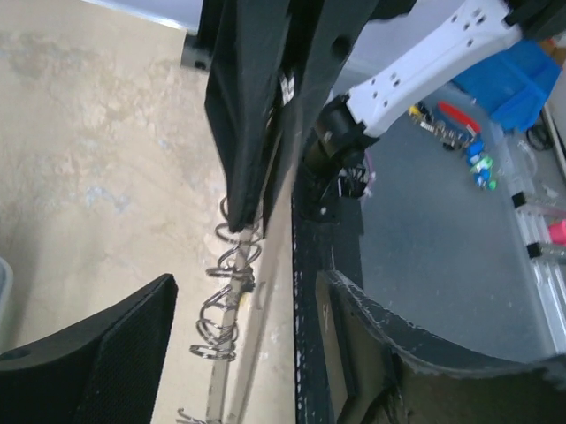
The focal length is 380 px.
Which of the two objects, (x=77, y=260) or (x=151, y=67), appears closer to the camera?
(x=77, y=260)

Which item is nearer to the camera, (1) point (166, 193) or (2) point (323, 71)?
(2) point (323, 71)

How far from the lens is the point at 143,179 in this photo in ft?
1.72

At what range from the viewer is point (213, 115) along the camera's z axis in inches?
7.28

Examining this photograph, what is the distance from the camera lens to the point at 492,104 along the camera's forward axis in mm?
901

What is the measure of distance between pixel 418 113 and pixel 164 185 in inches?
22.04

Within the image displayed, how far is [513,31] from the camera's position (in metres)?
0.40

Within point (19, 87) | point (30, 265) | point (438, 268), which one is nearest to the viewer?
point (30, 265)

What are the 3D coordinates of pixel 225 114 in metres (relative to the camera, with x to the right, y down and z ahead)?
(-0.027, -0.047, 0.181)

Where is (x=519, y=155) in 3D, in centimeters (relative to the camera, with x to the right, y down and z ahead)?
(54.9, -13.2, 89.1)

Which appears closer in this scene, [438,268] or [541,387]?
[541,387]

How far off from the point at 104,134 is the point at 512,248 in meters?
0.77

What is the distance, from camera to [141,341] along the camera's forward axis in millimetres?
105

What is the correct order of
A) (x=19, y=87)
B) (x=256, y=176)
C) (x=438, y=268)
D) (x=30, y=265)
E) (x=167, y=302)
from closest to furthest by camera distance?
(x=167, y=302) → (x=256, y=176) → (x=30, y=265) → (x=19, y=87) → (x=438, y=268)

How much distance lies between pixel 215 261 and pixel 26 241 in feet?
0.75

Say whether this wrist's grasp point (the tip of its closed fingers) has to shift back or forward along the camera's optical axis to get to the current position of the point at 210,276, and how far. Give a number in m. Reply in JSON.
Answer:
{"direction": "forward", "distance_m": 0.358}

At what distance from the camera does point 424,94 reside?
48.7 centimetres

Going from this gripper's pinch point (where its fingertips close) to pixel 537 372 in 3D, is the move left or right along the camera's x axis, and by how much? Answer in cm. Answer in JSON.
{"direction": "right", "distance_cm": 3.9}

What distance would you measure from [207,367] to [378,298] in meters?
0.28

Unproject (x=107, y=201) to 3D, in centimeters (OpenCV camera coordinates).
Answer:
(-23.1, -1.3, 49.2)

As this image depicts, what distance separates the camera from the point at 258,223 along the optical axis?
16.2 cm

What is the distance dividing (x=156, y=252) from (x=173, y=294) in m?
0.37

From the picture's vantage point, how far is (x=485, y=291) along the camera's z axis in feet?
2.25

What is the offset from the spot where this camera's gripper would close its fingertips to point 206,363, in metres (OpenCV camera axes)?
(-0.082, 0.161, 0.313)

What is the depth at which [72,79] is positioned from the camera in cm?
54.4

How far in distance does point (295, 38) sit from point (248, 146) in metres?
0.04

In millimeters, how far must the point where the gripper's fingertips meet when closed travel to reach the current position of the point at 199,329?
346
